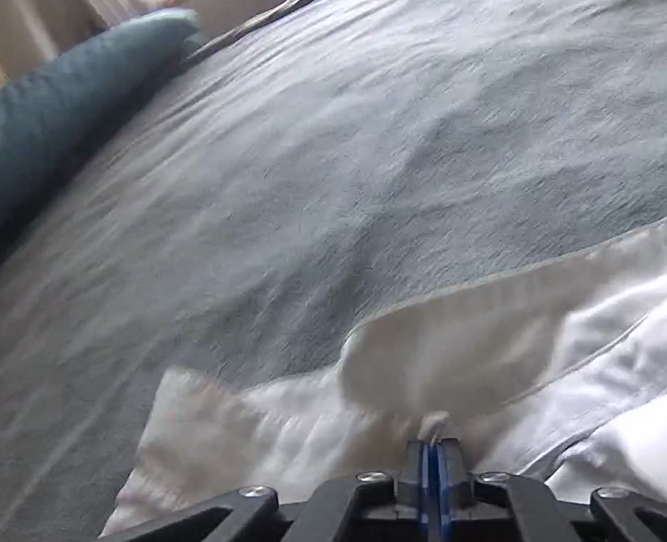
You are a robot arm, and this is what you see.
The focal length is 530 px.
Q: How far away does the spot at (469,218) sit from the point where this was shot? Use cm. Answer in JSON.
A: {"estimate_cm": 23.0}
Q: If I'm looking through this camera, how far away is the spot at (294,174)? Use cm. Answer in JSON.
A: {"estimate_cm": 34.9}
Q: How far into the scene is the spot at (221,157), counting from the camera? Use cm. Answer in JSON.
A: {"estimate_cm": 45.3}
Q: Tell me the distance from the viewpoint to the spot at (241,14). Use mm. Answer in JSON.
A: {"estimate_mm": 1667}
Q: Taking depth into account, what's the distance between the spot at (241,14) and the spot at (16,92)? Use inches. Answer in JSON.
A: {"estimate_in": 41.3}
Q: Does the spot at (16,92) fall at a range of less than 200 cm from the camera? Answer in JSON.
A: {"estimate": true}
